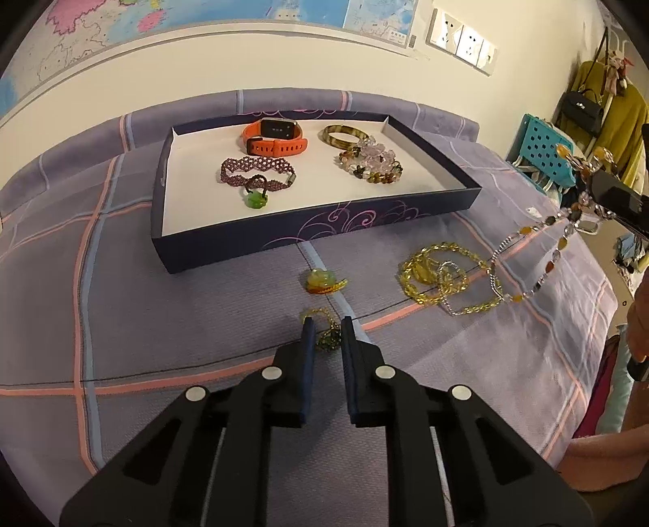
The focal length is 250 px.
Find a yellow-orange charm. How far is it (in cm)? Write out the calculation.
Pixel: (325, 282)
Edges: (306, 279), (343, 287)
Apparent span = √((343 - 306)² + (287 - 279)²) = 38 px
Actual span ≈ 2.3 cm
Distance = focal length · actual span / apparent span = 250 · 2.3 / 38 = 15.1 cm
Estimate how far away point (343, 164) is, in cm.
23.8
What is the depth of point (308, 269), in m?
0.158
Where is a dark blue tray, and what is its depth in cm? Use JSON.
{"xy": [406, 213], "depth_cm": 19.8}
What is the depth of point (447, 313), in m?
0.153
